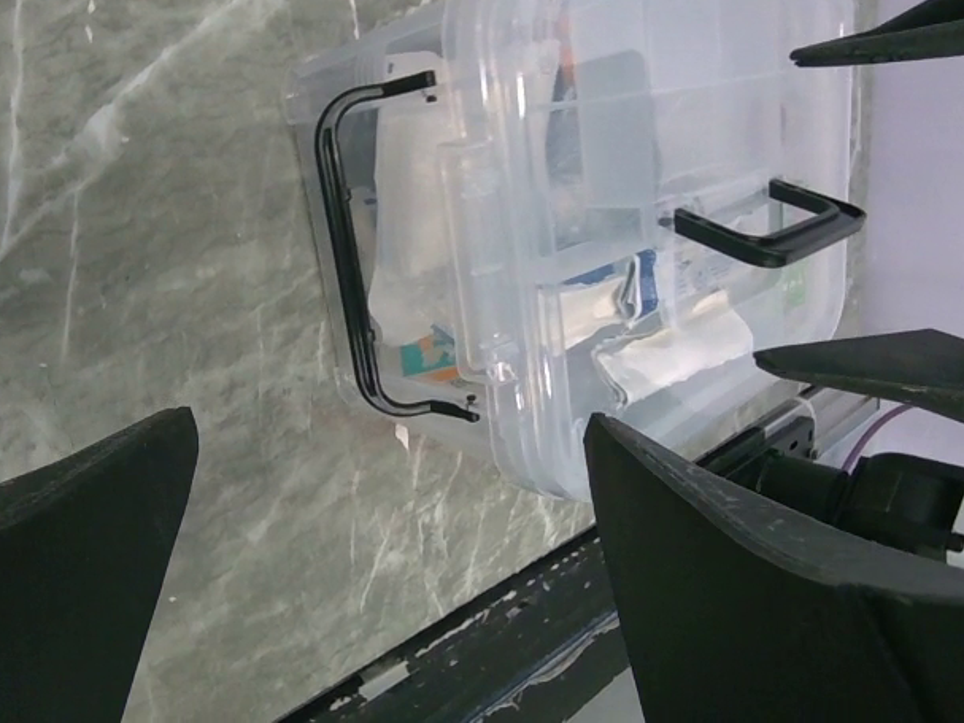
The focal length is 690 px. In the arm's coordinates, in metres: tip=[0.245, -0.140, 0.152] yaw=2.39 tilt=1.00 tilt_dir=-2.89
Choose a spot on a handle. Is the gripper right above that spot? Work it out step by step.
Handle: pixel (420, 80)
Where the gripper would land: (160, 360)
Gap right in the picture: about 0.046 m
Gap up in the picture: about 0.090 m
Picture right, in the arm's axes = (cos(yaw), sin(yaw)) = (cos(2.39), sin(2.39)) = (-0.731, 0.683)
Picture up, in the arm's axes = (-sin(yaw), cos(yaw)) = (-0.683, -0.731)
Move = gap right * picture right + gap up * picture up = 0.046 * (-0.731, 0.683) + 0.090 * (-0.683, -0.731) = (-0.095, -0.034) m
Goal = tip + move = (0.245, -0.140) + (-0.095, -0.034) = (0.150, -0.174) m
Length of the move = sqrt((-0.095)^2 + (-0.034)^2) = 0.101 m
Lined up (within 0.02 m)? 0.101 >= 0.02, so no
